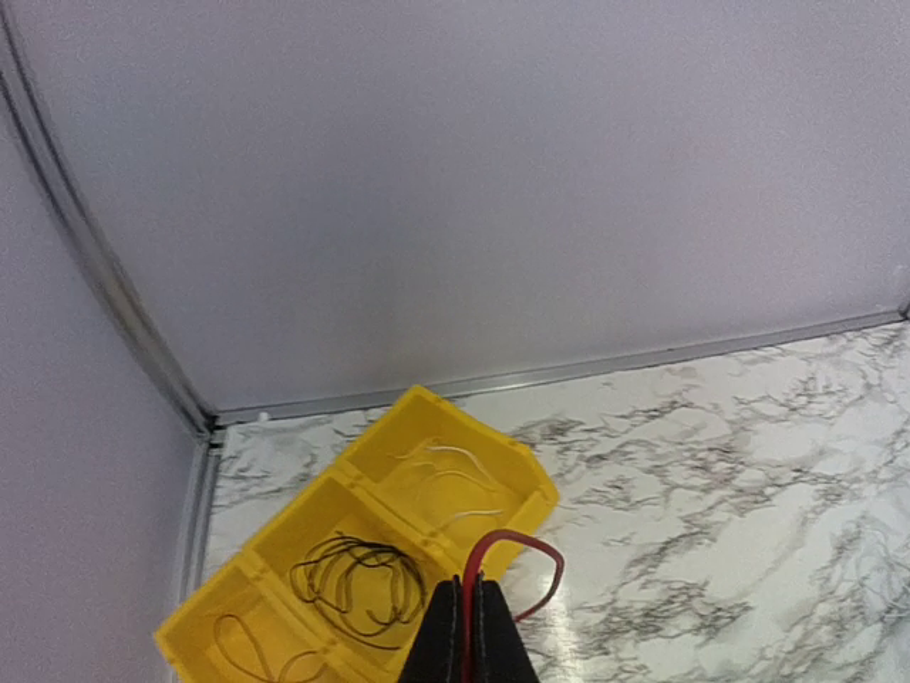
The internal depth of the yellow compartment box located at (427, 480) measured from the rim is 2.9 inches.
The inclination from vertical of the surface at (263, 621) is 87°.
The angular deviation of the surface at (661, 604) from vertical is 90°.
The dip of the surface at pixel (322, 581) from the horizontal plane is 3°.
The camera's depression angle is 44°.
